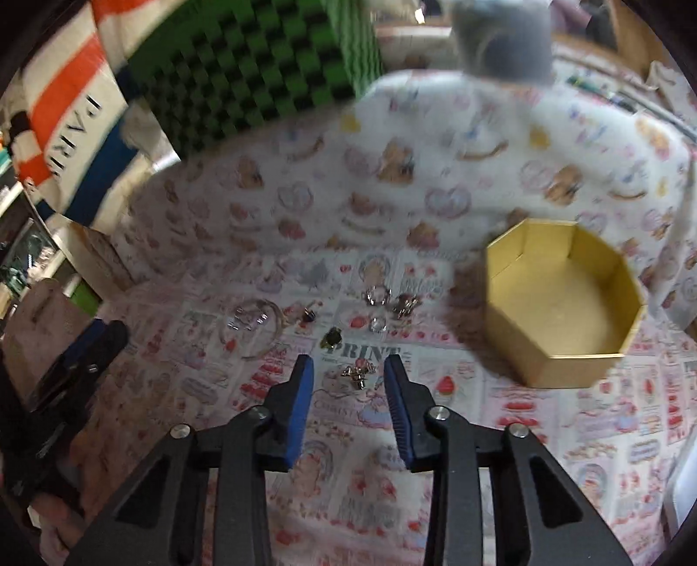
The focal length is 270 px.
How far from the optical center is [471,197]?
179 millimetres

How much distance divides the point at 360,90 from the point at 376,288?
151 millimetres

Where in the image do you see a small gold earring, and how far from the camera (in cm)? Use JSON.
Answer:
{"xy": [358, 372], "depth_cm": 17.3}

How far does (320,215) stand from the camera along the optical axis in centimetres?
23.7

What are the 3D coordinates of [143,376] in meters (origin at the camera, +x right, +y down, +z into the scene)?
(-0.224, 0.091, 0.217)

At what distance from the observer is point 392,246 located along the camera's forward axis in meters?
0.24

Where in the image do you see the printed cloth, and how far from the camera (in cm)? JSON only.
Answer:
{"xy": [524, 400], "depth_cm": 12.8}

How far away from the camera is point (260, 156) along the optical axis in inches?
7.76

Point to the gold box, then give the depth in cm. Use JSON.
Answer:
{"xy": [562, 362], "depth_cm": 10.1}

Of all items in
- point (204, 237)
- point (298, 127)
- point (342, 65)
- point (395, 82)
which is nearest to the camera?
point (342, 65)

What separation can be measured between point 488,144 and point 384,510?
0.767 feet

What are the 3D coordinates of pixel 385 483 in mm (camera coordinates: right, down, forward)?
(20, 106, 120)

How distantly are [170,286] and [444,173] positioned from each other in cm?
36.0

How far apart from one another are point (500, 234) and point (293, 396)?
7.91 inches

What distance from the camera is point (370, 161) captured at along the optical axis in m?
0.18

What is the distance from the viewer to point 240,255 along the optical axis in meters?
0.30

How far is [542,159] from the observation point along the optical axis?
133mm

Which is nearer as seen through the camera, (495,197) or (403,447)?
(403,447)

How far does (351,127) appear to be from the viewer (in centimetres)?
16.2

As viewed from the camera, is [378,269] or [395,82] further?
[378,269]
